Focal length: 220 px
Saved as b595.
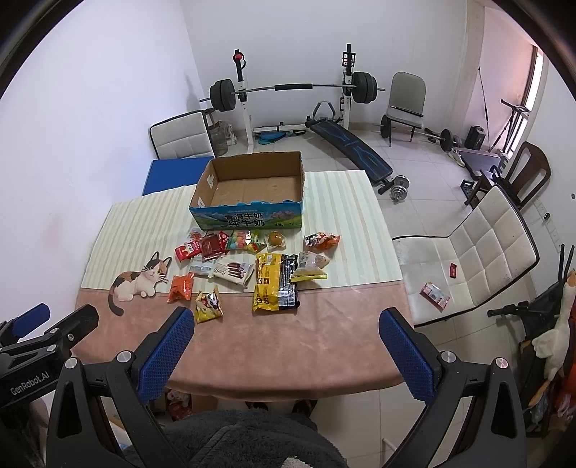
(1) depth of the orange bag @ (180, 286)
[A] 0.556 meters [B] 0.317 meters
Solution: [A] 0.556 meters
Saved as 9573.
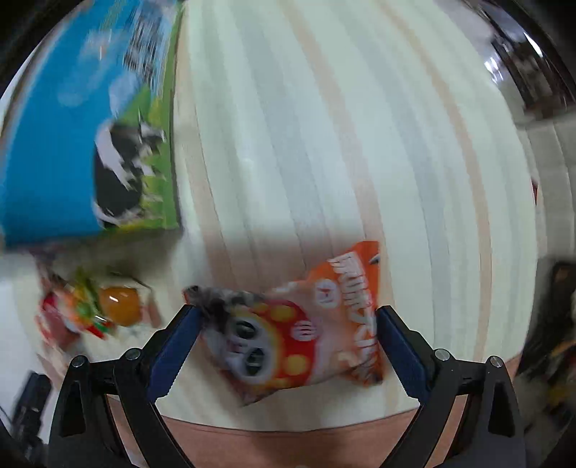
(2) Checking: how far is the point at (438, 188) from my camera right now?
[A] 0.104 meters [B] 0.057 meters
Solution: [A] 0.104 meters
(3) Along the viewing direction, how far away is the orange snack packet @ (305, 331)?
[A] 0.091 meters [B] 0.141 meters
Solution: [A] 0.091 meters
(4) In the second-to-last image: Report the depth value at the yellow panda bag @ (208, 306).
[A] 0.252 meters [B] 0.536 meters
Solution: [B] 0.536 meters
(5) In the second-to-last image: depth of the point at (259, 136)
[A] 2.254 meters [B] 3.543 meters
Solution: [A] 2.254 meters
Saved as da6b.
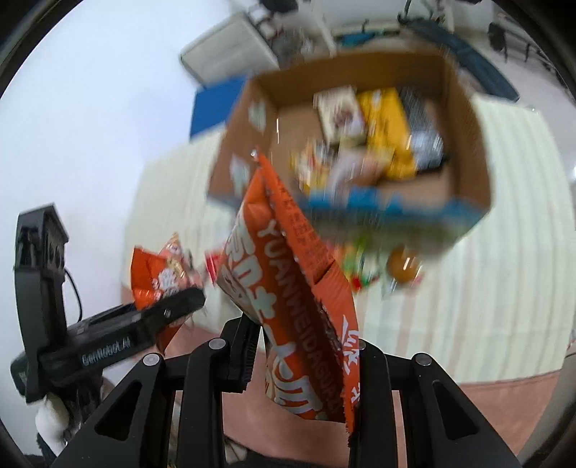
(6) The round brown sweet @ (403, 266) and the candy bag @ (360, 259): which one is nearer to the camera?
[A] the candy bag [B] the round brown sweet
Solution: [B] the round brown sweet
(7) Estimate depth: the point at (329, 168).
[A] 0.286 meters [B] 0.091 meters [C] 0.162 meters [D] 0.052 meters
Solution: [A] 0.286 meters
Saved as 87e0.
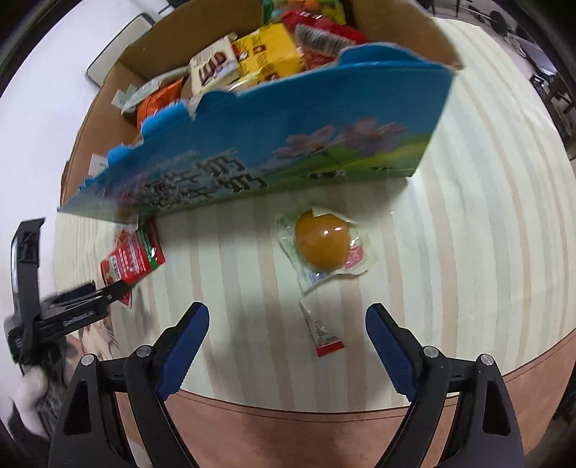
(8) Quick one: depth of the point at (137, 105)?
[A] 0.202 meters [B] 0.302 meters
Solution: [A] 0.202 meters
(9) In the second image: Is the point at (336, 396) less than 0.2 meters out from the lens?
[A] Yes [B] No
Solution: [A] Yes
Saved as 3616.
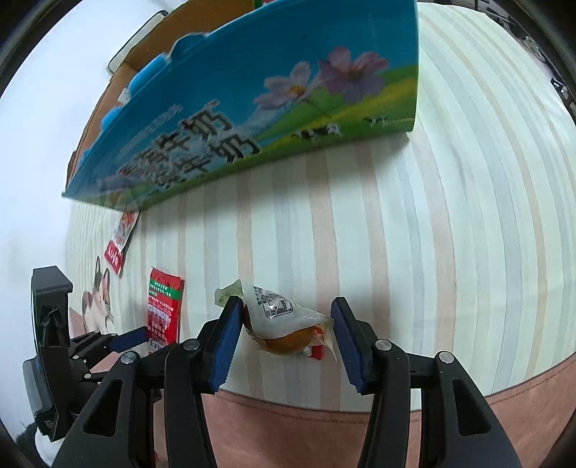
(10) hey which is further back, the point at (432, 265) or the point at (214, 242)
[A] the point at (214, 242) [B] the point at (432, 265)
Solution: [A] the point at (214, 242)
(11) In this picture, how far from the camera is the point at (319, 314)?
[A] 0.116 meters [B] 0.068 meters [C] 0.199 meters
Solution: [A] 0.116 meters
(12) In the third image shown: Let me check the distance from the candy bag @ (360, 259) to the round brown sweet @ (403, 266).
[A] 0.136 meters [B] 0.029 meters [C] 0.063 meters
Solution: [C] 0.063 meters
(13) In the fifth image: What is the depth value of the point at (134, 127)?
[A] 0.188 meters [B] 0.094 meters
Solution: [B] 0.094 meters
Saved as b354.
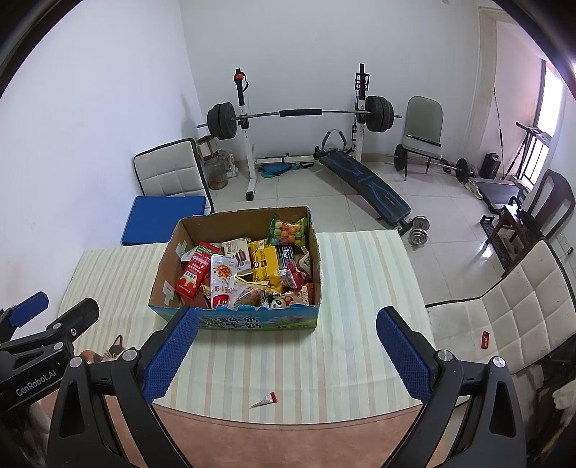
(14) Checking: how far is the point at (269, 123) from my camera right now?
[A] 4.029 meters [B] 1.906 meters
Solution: [B] 1.906 meters
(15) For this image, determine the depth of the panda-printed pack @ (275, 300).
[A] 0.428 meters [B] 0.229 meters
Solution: [A] 0.428 meters
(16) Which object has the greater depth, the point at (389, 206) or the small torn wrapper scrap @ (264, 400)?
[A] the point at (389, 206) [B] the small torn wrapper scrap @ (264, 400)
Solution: [A] the point at (389, 206)
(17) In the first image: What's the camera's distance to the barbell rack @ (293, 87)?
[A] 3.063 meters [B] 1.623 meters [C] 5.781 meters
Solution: [B] 1.623 meters
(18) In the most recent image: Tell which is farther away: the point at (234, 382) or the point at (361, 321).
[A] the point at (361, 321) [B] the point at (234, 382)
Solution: [A] the point at (361, 321)
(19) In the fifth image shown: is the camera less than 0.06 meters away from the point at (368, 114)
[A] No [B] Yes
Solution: [A] No
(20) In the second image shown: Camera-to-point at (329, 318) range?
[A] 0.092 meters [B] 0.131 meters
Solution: [A] 0.092 meters
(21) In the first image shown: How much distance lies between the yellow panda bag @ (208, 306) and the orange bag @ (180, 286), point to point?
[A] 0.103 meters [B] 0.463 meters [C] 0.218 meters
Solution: [A] 0.103 meters
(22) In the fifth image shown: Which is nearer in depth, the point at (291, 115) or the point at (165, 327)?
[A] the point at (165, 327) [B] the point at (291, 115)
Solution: [B] the point at (291, 115)
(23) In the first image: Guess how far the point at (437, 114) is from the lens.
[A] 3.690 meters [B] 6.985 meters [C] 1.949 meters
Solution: [C] 1.949 meters
